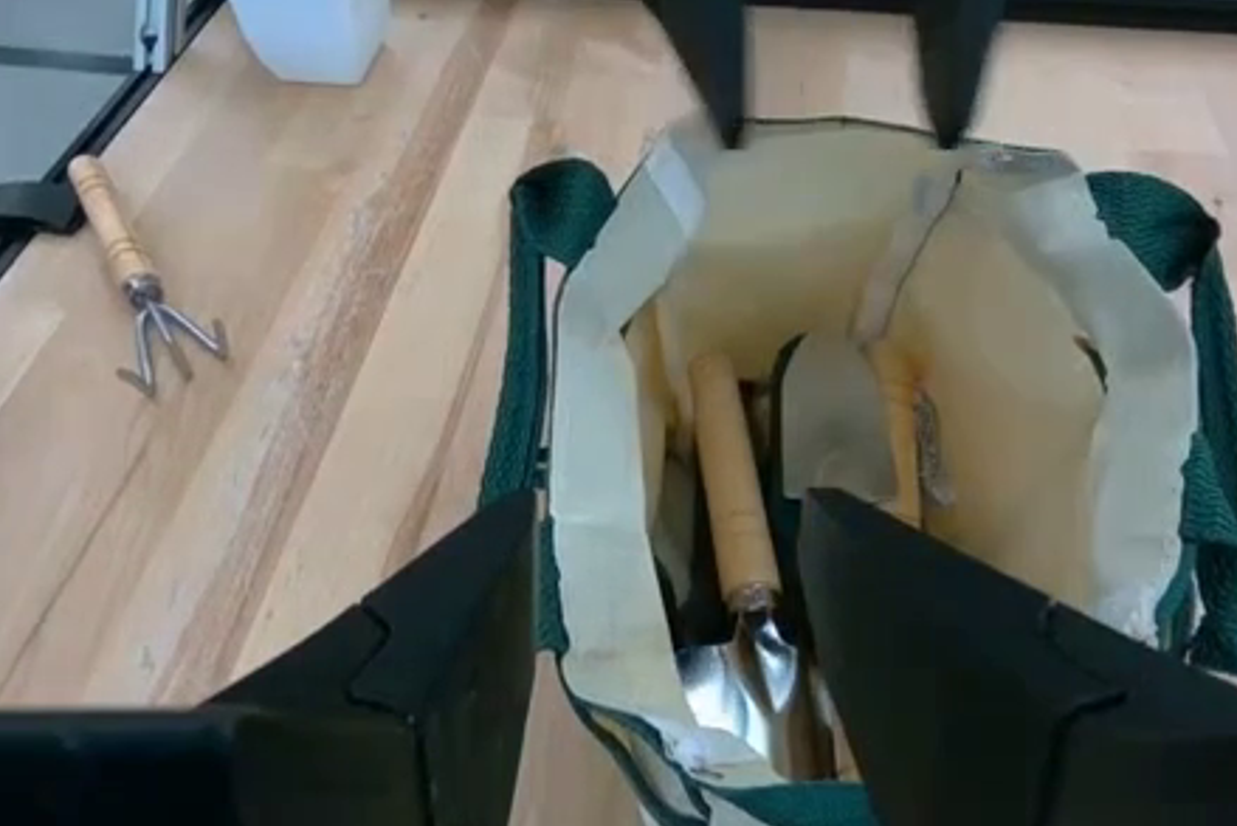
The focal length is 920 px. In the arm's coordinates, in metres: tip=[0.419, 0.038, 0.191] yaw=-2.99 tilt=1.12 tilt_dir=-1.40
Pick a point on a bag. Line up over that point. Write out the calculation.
Bag: at (965, 252)
Spot straight below the gripper: (658, 719)
Offset right in the picture: about 0.095 m
Offset up in the picture: about 0.139 m
Picture right, in the arm's axes = (cos(yaw), sin(yaw)) = (cos(-2.99), sin(-2.99)) = (-0.989, -0.151)
Picture up, in the arm's axes = (-sin(yaw), cos(yaw)) = (0.151, -0.989)
Move = offset right * picture right + offset up * picture up = 0.095 * (-0.989, -0.151) + 0.139 * (0.151, -0.989) = (-0.073, -0.152) m
New position = tip + move = (0.419, 0.038) + (-0.073, -0.152) = (0.346, -0.114) m
Distance to move = sqrt((-0.073)^2 + (-0.152)^2) = 0.169 m
Lined up before the move (within 0.02 m)? 0.169 >= 0.02, so no
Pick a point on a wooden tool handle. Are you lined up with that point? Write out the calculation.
Wooden tool handle: at (722, 432)
Spot straight below the gripper: (658, 719)
Offset right in the picture: about 0.030 m
Offset up in the picture: about 0.130 m
Picture right, in the arm's axes = (cos(yaw), sin(yaw)) = (cos(-2.99), sin(-2.99)) = (-0.989, -0.151)
Picture up, in the arm's axes = (-sin(yaw), cos(yaw)) = (0.151, -0.989)
Move = offset right * picture right + offset up * picture up = 0.030 * (-0.989, -0.151) + 0.130 * (0.151, -0.989) = (-0.010, -0.133) m
New position = tip + move = (0.419, 0.038) + (-0.010, -0.133) = (0.409, -0.095) m
Distance to move = sqrt((-0.010)^2 + (-0.133)^2) = 0.133 m
Lined up (within 0.02 m)? 0.133 >= 0.02, so no
